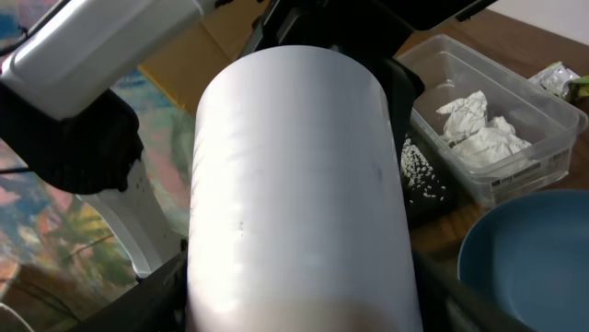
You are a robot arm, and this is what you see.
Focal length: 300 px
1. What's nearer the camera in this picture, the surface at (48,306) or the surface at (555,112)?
the surface at (555,112)
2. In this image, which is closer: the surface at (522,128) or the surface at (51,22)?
the surface at (51,22)
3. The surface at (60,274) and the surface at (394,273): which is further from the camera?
the surface at (60,274)
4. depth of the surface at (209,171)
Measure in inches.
about 3.3 inches
